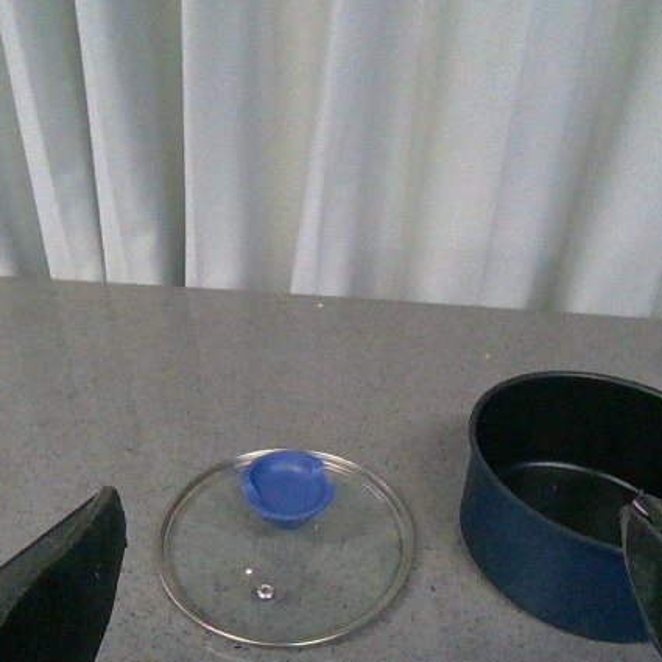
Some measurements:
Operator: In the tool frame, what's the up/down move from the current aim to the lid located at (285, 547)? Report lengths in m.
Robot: 0.231 m down
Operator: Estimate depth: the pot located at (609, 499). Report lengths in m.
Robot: approximately 0.450 m
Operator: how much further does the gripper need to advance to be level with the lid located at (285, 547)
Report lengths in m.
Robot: approximately 0.226 m
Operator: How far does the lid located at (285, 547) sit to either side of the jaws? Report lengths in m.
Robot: 0.025 m left
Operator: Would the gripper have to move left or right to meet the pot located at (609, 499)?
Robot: right
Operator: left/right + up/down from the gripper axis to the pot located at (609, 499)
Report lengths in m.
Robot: 0.210 m right, then 0.229 m down
